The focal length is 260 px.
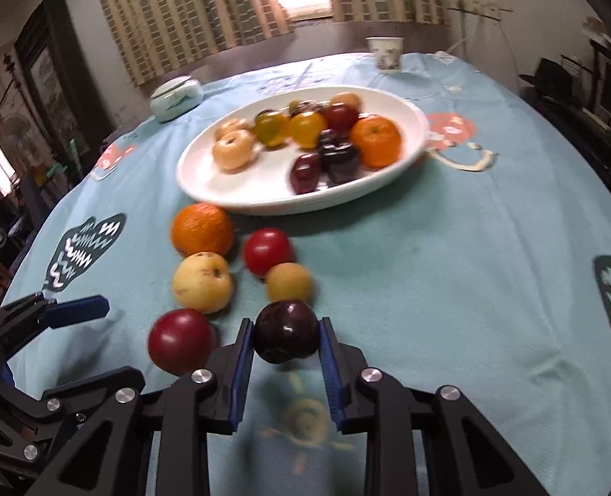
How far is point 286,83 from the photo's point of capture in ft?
1.611

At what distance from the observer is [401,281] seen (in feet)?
0.489

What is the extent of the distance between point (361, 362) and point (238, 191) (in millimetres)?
190

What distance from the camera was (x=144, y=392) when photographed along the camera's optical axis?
124mm

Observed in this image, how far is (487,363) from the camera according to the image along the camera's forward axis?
10.3cm

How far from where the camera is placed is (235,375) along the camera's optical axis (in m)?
0.077

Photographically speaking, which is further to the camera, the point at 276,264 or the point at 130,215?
the point at 130,215

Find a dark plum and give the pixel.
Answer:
[286,332]

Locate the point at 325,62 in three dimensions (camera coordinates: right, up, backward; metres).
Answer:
(0.060, 0.481, -0.558)

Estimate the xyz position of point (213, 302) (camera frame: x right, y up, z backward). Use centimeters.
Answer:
(-5.4, -3.2, -14.6)

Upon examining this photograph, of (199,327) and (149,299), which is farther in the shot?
(149,299)

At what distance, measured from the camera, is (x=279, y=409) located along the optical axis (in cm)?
11.3

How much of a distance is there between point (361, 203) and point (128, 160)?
0.457 metres

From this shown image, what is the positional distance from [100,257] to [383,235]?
0.929 ft

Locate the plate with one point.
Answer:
(248,196)

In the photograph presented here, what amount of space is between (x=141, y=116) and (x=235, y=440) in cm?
174.8

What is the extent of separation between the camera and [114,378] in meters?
0.084

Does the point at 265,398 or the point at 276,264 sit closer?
the point at 265,398

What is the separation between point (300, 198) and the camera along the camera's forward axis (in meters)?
0.162
